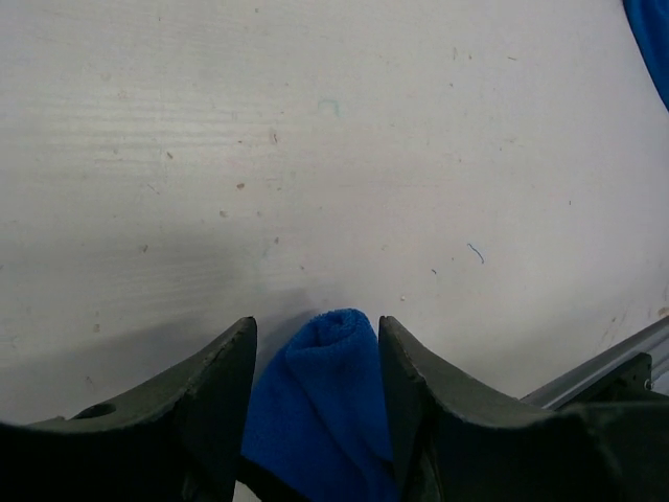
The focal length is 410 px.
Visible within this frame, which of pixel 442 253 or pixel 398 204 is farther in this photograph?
pixel 442 253

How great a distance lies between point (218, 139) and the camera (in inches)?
7.14

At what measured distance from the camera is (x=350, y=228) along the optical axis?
0.23 metres

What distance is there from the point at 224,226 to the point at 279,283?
0.133 ft

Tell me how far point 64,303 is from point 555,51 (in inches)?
14.77

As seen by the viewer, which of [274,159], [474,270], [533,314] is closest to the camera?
[274,159]

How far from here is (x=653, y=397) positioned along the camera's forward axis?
40.3 centimetres

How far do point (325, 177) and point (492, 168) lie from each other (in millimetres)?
144

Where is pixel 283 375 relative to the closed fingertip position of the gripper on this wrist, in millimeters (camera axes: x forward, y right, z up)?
(47, -19, -34)

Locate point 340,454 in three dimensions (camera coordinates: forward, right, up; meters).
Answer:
(0.201, -0.001, -0.099)

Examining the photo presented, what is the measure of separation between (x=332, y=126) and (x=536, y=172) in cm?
19.7

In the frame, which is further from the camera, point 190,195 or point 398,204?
point 398,204

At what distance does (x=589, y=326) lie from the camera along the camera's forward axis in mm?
410

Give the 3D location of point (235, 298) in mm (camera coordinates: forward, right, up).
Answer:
(193, -50, -21)

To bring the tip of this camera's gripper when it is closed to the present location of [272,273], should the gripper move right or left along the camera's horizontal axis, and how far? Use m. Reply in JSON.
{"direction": "left", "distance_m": 0.026}

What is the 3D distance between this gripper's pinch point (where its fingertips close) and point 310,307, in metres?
0.07

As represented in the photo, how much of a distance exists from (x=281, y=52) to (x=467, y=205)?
0.16 meters

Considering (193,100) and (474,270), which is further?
(474,270)

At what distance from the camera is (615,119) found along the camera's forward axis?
39.6 centimetres

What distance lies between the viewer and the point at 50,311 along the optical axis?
0.498 feet

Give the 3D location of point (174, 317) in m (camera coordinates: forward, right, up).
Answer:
(0.178, -0.073, -0.028)

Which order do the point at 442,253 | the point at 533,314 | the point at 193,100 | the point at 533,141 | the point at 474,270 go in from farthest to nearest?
1. the point at 533,314
2. the point at 533,141
3. the point at 474,270
4. the point at 442,253
5. the point at 193,100

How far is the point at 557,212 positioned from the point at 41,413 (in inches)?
14.72

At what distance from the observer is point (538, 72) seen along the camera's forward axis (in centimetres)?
31.6

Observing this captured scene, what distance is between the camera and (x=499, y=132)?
294 millimetres

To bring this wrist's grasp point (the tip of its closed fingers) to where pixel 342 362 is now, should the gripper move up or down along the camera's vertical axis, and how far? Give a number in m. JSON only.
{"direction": "down", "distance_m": 0.024}

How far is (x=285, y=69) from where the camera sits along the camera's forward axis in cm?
19.6
